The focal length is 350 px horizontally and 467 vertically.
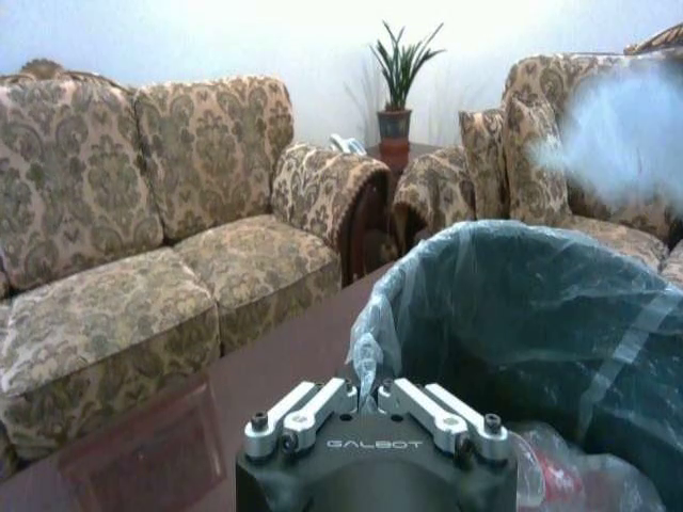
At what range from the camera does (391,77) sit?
244.7cm

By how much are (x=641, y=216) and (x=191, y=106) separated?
1960mm

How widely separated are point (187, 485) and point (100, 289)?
0.92 metres

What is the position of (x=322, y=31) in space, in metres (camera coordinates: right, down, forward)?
(-0.156, -1.125, 2.302)

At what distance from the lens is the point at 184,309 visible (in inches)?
44.10

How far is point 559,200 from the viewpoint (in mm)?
1447

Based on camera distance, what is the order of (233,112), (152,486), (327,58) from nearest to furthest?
(152,486), (233,112), (327,58)

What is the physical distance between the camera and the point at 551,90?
1.62 m

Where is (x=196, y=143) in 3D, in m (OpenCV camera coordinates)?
(-0.699, -0.400, 1.623)

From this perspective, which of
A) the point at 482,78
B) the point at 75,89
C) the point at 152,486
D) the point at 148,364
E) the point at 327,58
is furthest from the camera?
the point at 482,78

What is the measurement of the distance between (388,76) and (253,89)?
3.509ft

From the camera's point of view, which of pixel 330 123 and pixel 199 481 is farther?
pixel 330 123

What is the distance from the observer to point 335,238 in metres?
1.46

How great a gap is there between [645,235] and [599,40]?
127.5cm

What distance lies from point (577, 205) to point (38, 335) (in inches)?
81.53

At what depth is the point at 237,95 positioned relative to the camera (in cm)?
172.8

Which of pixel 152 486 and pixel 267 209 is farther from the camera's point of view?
pixel 267 209

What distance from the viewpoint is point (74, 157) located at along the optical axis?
4.506ft

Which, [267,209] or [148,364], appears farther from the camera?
[267,209]

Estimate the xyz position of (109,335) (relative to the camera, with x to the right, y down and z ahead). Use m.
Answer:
(-0.698, 0.173, 1.016)

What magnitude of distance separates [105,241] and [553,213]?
73.16 inches

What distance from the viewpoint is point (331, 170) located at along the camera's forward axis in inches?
62.27

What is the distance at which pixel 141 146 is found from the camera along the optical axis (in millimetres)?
1526
